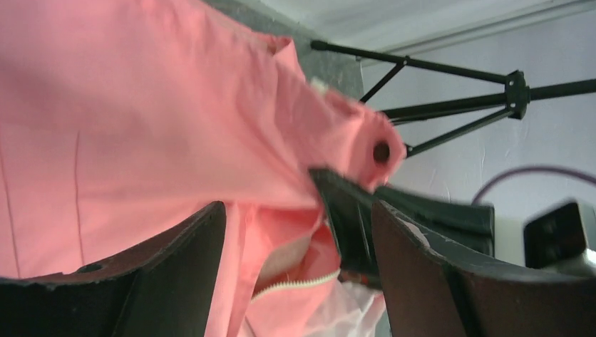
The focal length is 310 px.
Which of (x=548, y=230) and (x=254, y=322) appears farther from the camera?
(x=254, y=322)

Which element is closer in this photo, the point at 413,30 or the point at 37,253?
the point at 37,253

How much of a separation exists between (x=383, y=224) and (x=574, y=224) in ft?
0.447

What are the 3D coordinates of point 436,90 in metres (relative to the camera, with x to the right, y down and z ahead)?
(0.320, -0.179, 0.704)

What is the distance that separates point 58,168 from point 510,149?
75.0 centimetres

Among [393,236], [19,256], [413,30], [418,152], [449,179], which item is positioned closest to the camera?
[393,236]

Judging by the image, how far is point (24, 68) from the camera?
0.162 metres

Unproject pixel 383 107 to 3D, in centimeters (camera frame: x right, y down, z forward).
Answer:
(21.4, -15.2, 77.1)

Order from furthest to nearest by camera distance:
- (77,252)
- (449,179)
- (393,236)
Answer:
(449,179), (77,252), (393,236)

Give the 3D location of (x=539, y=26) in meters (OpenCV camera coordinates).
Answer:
(0.470, -0.276, 0.589)

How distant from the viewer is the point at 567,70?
576 mm

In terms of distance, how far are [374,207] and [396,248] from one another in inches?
1.29

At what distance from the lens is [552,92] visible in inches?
15.90

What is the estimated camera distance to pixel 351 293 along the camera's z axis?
494 millimetres

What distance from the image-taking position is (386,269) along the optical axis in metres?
0.120

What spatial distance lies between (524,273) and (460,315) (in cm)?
1.6

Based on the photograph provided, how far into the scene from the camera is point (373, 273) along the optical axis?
218 mm

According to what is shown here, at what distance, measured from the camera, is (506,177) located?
2.137ft

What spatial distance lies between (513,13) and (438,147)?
0.296m

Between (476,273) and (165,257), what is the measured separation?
7.7 centimetres

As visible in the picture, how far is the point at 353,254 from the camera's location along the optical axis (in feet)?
0.744

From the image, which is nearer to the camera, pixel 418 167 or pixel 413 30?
pixel 413 30

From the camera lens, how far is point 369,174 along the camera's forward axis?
0.192m
